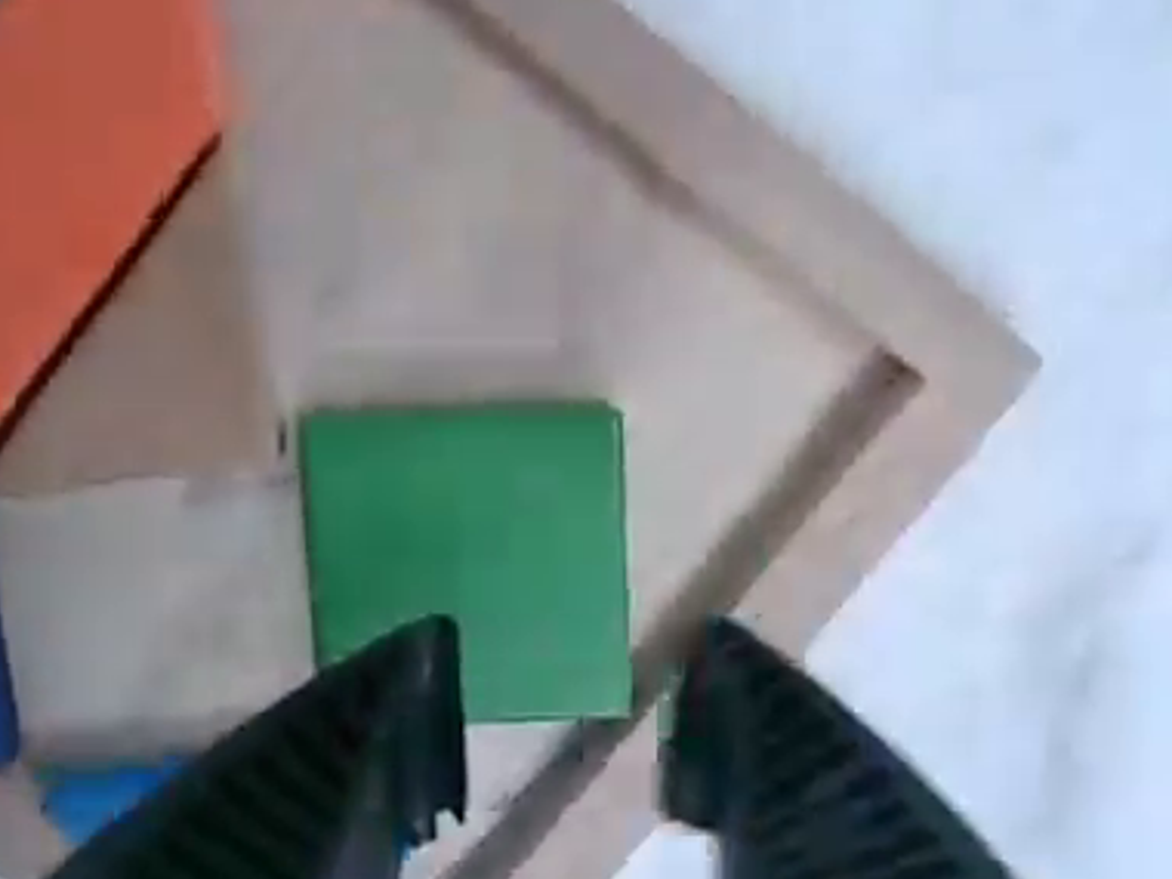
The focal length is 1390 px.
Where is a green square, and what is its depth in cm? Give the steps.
Pixel: (479, 513)
Opposite edges: (310, 569), (625, 558)
Apparent size = √((625 − 310)² + (569 − 558)²) = 315 px
Actual size ≈ 3.6 cm
Depth = focal length × actual size ÷ apparent size = 1390 × 3.6 ÷ 315 = 15.9 cm
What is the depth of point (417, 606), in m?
0.16
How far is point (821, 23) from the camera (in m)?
0.15
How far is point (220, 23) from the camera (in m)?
0.15
